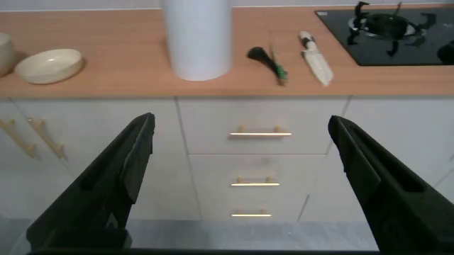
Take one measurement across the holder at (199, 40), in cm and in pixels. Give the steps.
Actual span: about 12.4 cm
Opposite edges: (167, 40), (231, 40)
Span in the image = 231 - 167 = 64 px
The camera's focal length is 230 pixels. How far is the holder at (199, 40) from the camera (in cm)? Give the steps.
Depth = focal length * actual span / span in the image = 230 * 12.4 / 64 = 44.6 cm
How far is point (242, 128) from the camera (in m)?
0.543
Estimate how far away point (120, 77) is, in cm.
48.6
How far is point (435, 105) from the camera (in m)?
0.489
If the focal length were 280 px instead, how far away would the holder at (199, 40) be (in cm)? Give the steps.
Depth = focal length * actual span / span in the image = 280 * 12.4 / 64 = 54.2 cm
